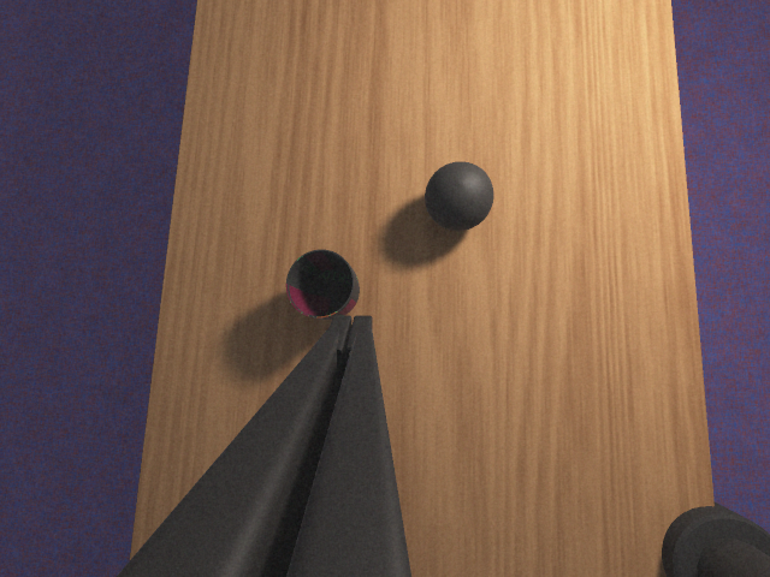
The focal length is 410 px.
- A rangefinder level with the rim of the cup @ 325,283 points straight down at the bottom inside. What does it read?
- about 0.056 m
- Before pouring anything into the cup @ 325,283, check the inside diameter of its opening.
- about 0.061 m
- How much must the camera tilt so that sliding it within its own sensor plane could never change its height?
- about 11 deg
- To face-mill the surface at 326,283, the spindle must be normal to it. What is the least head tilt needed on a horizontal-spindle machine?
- about 90 deg
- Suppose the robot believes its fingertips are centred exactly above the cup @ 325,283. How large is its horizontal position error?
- about 0.094 m
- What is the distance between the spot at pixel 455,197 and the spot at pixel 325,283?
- about 0.161 m
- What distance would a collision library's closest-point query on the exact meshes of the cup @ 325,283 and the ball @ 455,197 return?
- about 0.092 m
